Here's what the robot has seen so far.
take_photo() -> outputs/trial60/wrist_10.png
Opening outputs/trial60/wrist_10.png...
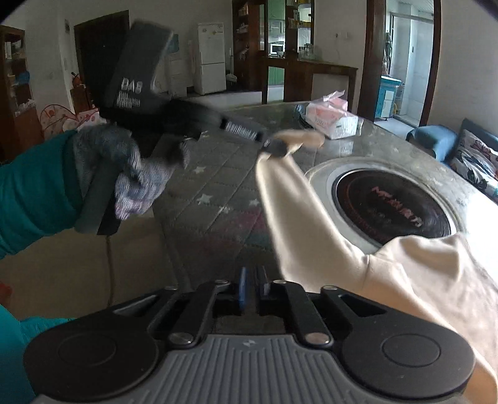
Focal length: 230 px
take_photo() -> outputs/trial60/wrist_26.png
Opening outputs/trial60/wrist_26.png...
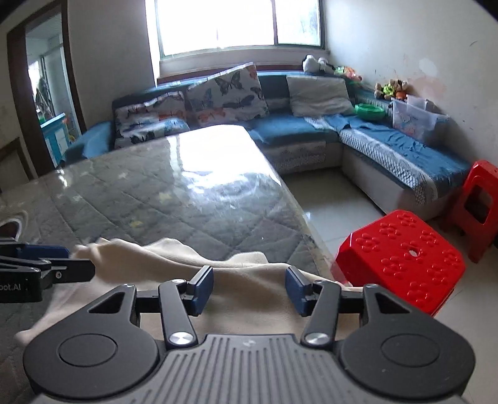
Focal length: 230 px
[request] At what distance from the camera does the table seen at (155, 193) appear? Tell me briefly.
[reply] 0.32 m from the camera.
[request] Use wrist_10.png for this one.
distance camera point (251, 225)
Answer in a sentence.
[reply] It's 0.30 m away.
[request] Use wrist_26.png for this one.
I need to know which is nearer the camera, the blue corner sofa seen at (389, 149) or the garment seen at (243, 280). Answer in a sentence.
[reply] The garment sits closer.
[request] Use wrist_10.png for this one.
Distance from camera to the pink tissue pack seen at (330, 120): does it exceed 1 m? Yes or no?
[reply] No.
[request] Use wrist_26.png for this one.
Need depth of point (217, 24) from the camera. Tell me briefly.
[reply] Maybe 1.96 m.
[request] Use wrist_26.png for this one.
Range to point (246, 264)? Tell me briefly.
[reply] Maybe 0.18 m.
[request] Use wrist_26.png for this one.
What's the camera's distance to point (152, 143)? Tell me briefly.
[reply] 0.51 m.
